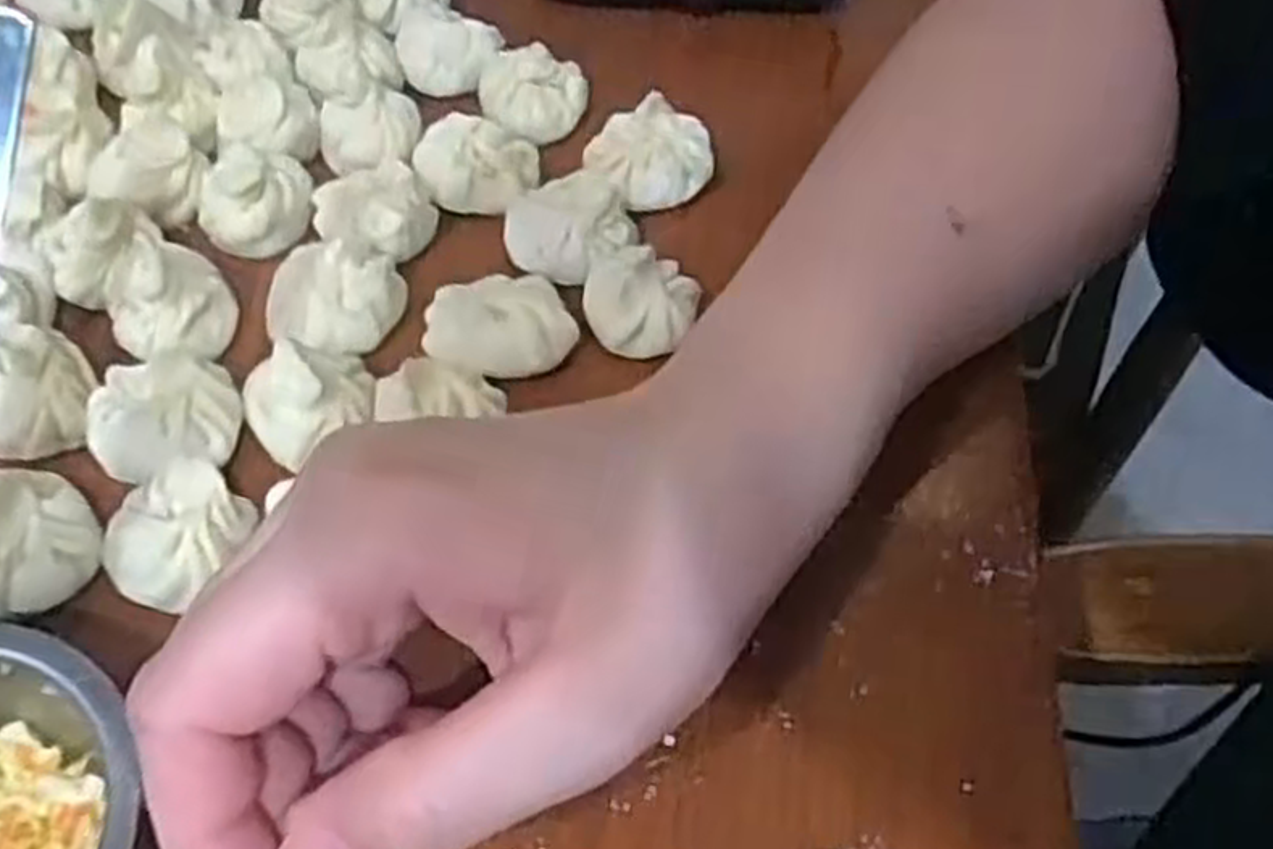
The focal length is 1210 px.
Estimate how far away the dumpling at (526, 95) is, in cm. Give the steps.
Opposite edges: (484, 66), (582, 120)
Actual size ≈ 3.3 cm
Apparent size = √((582 − 484)² + (120 − 66)²) = 112 px
Depth = focal length × actual size ÷ apparent size = 1210 × 3.3 ÷ 112 = 35.7 cm
